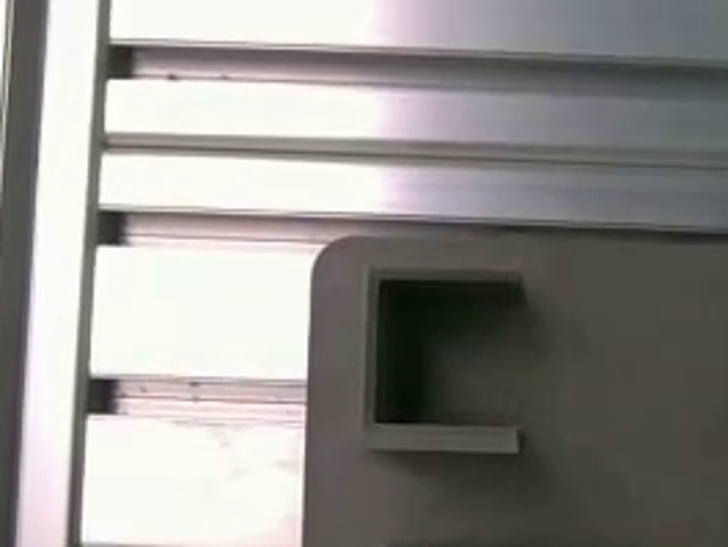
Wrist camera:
Where along the depth axis is pixel (721, 185), counting from the camera? -> 25.4cm
Please report the distance between the lens and pixel (718, 163). -> 25.5cm
What's the range from the camera to pixel (1, 26)? -> 27.6cm
the depth at pixel (479, 226)? -> 25.9cm
